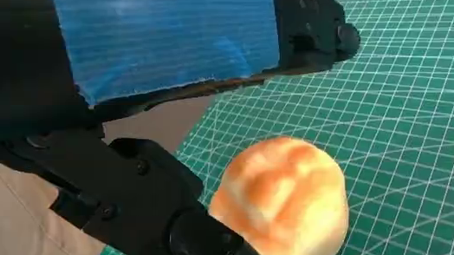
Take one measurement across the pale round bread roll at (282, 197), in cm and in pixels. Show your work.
Real span: about 7.4 cm
Opposite edges: (239, 154), (336, 253)
Span in pixels = sqrt((336 - 239)^2 + (253 - 154)^2) = 139 px
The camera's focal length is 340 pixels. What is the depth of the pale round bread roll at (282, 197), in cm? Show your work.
Depth = focal length * real span / span in pixels = 340 * 7.4 / 139 = 18.1 cm
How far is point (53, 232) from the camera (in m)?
0.640
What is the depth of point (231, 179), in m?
0.183
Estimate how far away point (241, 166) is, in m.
0.186
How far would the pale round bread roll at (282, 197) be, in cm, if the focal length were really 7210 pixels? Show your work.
Depth = focal length * real span / span in pixels = 7210 * 7.4 / 139 = 383.8 cm
